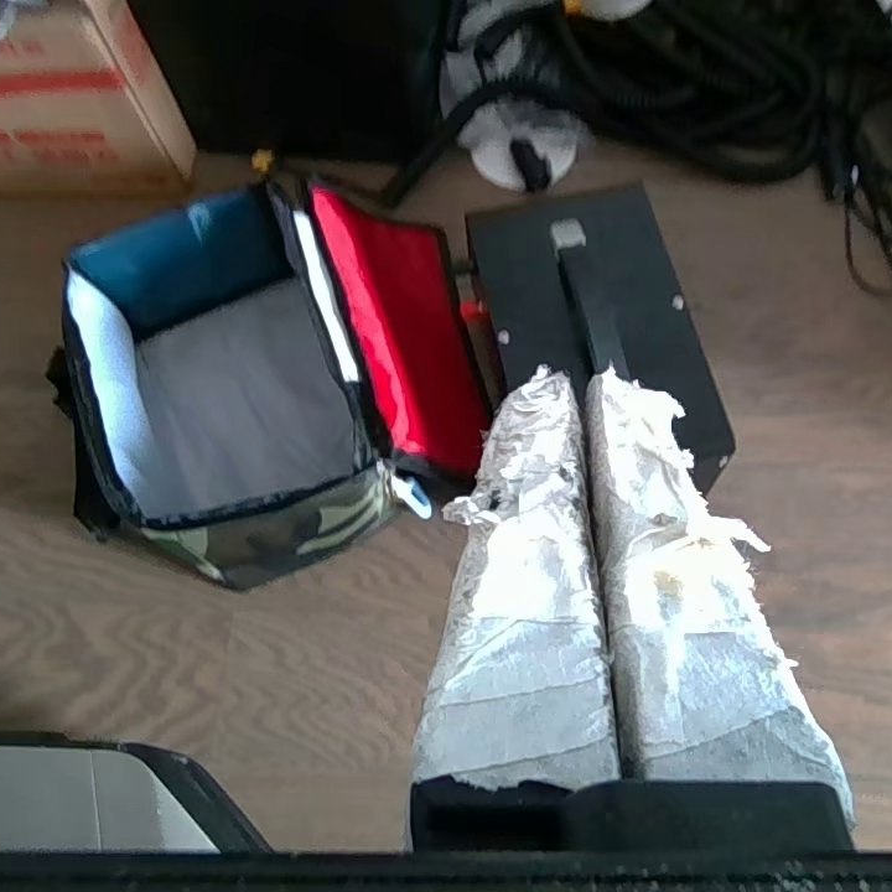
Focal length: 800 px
Check whether the width of the bag seen at (273, 404) is under 30 inches. Return a boolean. Answer: true
